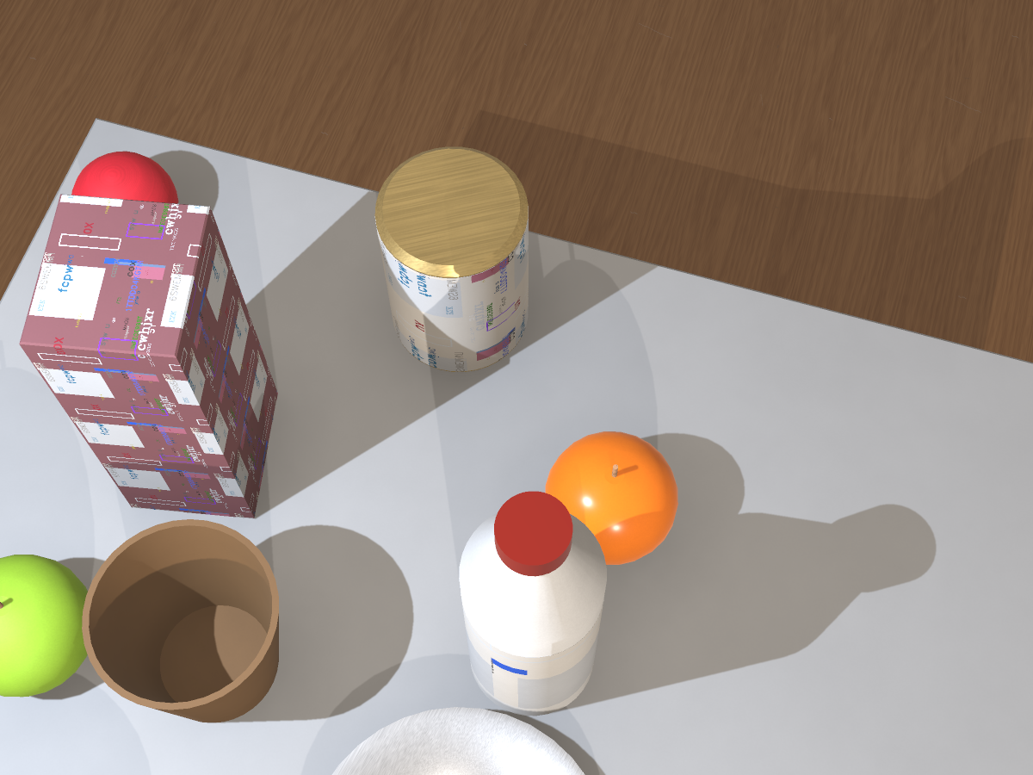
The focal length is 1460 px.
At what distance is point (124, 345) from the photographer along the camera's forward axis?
58.4 cm

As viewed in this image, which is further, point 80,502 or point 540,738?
point 80,502

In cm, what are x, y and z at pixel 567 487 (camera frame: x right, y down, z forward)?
(2.4, 4.8, 69.8)

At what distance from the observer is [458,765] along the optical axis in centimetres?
68.8

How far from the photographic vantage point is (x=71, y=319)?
58.9 centimetres

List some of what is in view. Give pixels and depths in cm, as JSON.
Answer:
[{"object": "can", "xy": [455, 257], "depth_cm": 68.8}, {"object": "cup", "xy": [185, 621], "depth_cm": 72.2}]

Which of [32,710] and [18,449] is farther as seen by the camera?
[18,449]

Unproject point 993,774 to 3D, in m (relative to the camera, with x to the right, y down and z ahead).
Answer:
(0.226, 0.183, 0.692)

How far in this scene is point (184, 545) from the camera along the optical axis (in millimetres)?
674

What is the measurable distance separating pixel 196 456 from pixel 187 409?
0.180 ft

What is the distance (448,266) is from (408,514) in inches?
5.50

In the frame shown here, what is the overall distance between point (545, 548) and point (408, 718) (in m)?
0.18

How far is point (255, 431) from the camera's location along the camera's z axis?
0.73 meters

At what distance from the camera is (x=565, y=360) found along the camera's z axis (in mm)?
787

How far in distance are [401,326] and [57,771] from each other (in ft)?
0.90

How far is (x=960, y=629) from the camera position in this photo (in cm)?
72.2

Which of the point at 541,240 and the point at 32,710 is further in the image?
the point at 541,240

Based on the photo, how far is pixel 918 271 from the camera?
1552 millimetres
